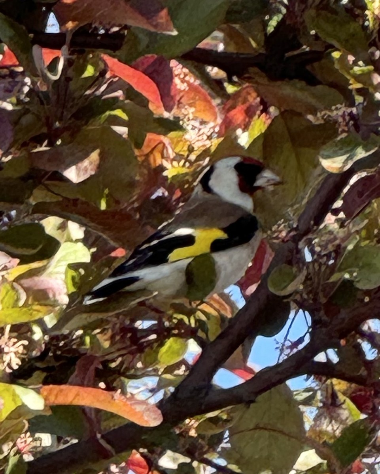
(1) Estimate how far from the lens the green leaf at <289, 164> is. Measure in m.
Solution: ~0.679 m.
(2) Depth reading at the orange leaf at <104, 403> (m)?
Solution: ~0.578 m.
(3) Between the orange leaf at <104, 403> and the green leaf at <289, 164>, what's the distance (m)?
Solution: ~0.184 m.
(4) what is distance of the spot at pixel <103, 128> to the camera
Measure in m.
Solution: ~0.628 m.
